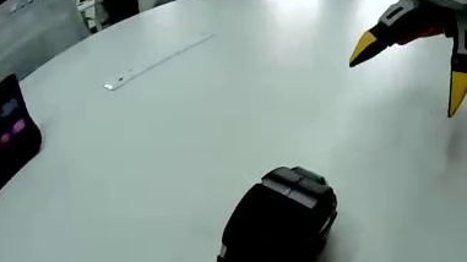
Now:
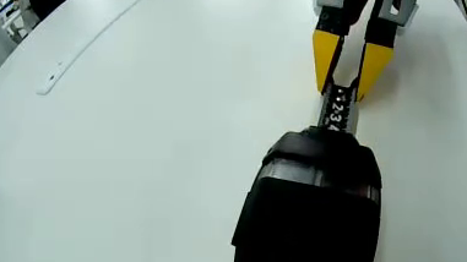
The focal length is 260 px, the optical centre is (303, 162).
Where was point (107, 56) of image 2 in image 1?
[171, 80]
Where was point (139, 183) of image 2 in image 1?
[175, 182]
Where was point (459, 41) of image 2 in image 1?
out of view
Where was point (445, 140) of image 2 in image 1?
[424, 208]
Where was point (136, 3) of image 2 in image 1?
[204, 40]
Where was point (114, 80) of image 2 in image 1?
[174, 101]
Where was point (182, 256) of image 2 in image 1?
[191, 241]
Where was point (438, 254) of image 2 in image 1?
out of view
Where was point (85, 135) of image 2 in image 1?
[139, 135]
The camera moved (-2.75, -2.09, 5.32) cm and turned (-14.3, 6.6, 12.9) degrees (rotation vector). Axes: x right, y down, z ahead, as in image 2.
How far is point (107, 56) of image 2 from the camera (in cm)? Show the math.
Same point in image 1: (171, 80)
Lens distortion: too large to triangulate
Depth: about 25.9 cm
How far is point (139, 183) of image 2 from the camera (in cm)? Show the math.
Same point in image 1: (175, 182)
Lens distortion: too large to triangulate
Depth: about 17.0 cm
